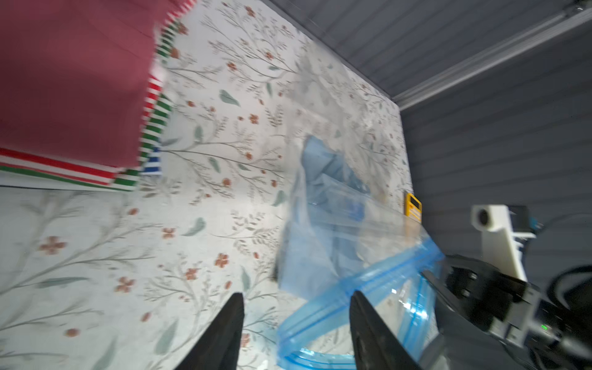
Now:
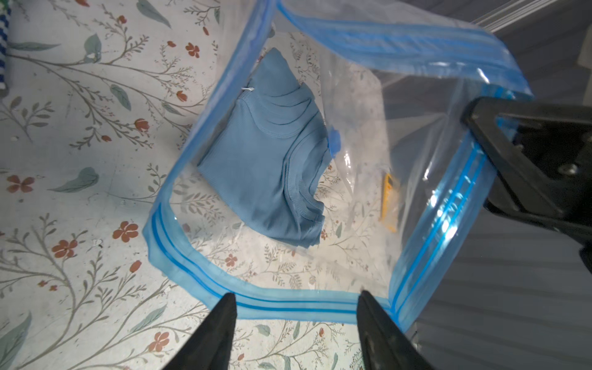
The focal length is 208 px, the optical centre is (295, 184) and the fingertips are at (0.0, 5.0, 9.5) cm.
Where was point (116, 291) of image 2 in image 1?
[218, 302]
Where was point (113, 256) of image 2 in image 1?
[215, 278]
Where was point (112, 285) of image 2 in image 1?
[216, 299]
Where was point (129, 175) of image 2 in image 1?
[221, 220]
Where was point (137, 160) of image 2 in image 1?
[225, 208]
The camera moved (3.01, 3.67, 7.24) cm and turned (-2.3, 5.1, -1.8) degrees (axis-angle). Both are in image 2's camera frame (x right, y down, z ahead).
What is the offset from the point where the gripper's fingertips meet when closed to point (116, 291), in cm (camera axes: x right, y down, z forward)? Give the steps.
In image 1: (218, 302)
Lens distortion: small
Corrected for the turn = (218, 302) rotated by (2.3, -5.1, 1.8) degrees = (194, 293)
Shift in x = 194 − 116 = 78 px
Pixels from centre = 194 − 295 = -101 px
Depth = (focal length × move right − pixels from centre × move ahead) ÷ shift = (208 × 3.01 − (-101) × 7.24) ÷ 78 = (626.08 − (-731.24)) ÷ 78 = 1357.32 ÷ 78 = 17.4 cm
Right of the camera ≈ -15.1 cm
Down from the camera ≈ 8.4 cm
Offset = (right, down, depth) − fingertips = (-15.1, 8.4, 17.4) − (0.0, 5.0, 9.5) = (-15.1, 3.4, 7.9) cm
Is that point where the fingertips would close? no
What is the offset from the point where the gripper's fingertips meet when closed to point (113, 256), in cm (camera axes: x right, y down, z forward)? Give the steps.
In image 1: (215, 278)
Lens distortion: small
Corrected for the turn = (215, 278) rotated by (2.3, -5.1, 1.8) degrees = (192, 269)
Shift in x = 192 − 113 = 79 px
Pixels from centre = 192 − 295 = -103 px
Depth = (focal length × move right − pixels from centre × move ahead) ÷ shift = (208 × 3.01 − (-103) × 7.24) ÷ 79 = (626.08 − (-745.72)) ÷ 79 = 1371.8 ÷ 79 = 17.4 cm
Right of the camera ≈ -15.4 cm
Down from the camera ≈ 5.6 cm
Offset = (right, down, depth) − fingertips = (-15.4, 5.6, 17.4) − (0.0, 5.0, 9.5) = (-15.4, 0.6, 7.9) cm
Is that point where the fingertips would close? no
